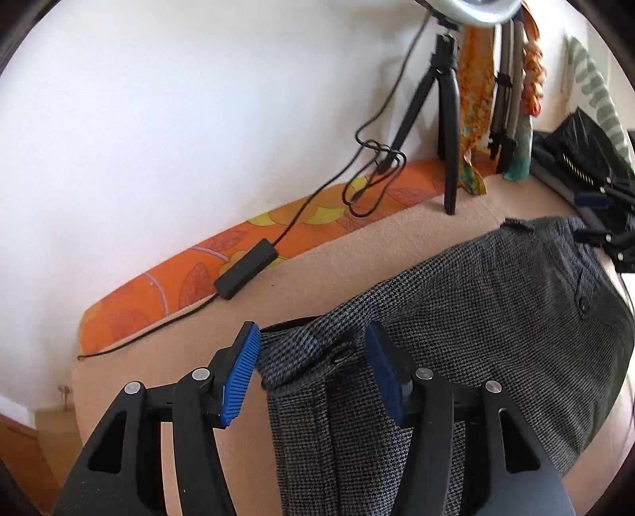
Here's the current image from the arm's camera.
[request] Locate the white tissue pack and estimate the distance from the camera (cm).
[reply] No white tissue pack in view, so I can't say.
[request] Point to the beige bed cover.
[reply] x=376, y=254
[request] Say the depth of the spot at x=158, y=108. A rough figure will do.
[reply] 15 centimetres.
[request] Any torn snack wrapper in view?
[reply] No.
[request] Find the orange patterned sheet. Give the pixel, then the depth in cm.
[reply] x=178, y=286, 24 centimetres
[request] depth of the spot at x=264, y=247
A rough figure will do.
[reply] 23 centimetres.
